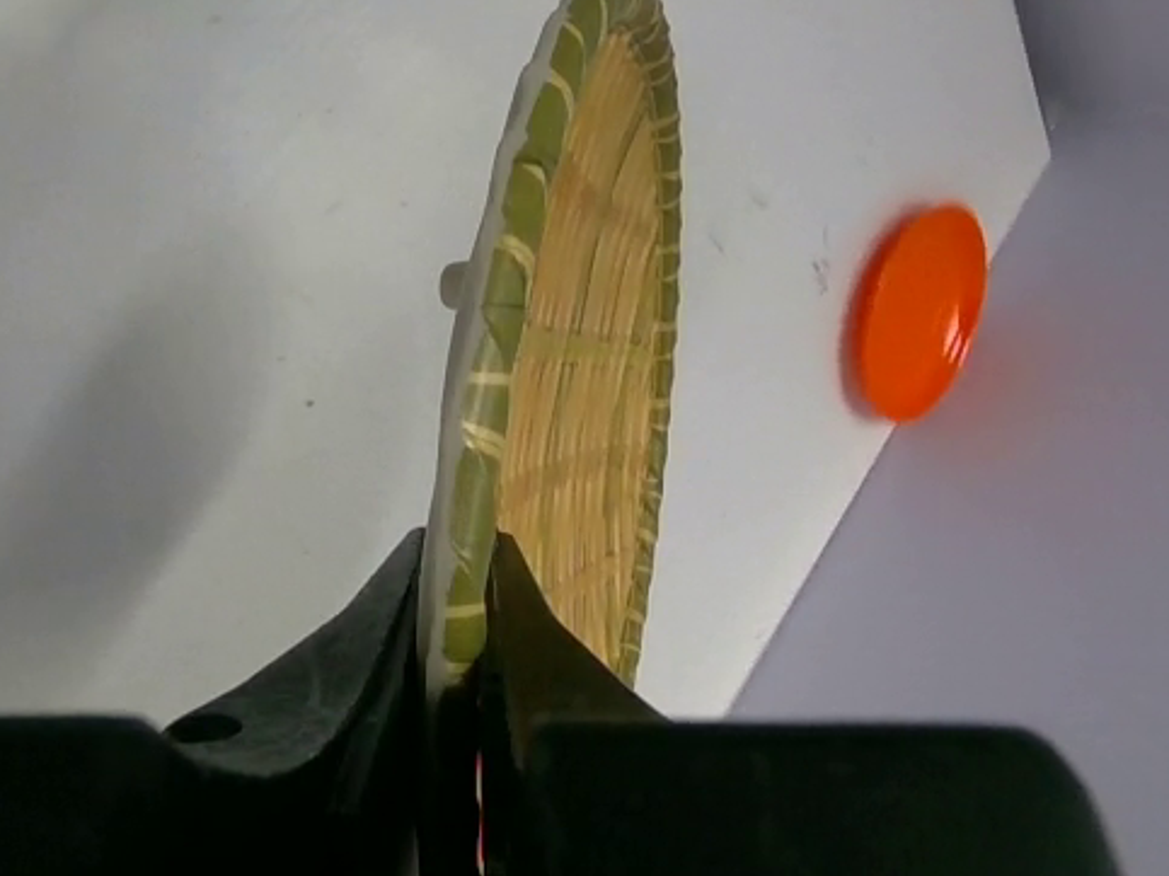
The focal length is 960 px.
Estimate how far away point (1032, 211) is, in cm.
71.0
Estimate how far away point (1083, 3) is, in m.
0.658
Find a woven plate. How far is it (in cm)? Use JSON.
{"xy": [553, 453], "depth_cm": 18.2}
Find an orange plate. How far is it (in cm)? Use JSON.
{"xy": [923, 284], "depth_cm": 64.6}
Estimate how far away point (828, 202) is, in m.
0.565
